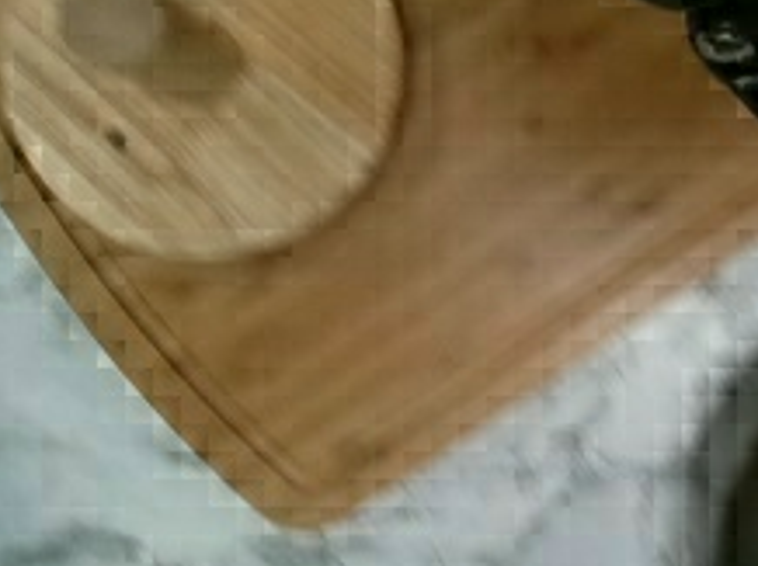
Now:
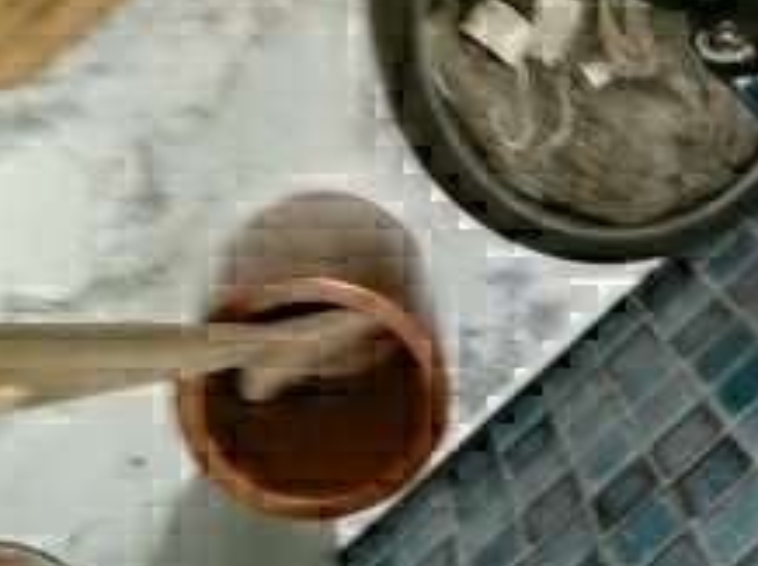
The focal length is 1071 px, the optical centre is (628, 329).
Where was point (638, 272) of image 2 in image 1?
out of view
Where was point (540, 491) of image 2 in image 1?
out of view
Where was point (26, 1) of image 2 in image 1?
[348, 446]
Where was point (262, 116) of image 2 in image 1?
out of view
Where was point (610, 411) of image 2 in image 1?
out of view
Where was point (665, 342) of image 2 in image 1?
out of view
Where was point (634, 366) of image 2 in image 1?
out of view
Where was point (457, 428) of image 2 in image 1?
out of view
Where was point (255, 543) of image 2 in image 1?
out of view
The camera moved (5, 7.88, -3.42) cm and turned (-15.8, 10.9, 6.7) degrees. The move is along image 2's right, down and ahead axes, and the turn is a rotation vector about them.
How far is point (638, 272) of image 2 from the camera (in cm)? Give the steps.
In image 1: out of view, so can't triangulate
Depth ≈ 53.5 cm
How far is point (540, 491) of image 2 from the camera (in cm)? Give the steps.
In image 1: out of view, so can't triangulate
Depth ≈ 46.9 cm
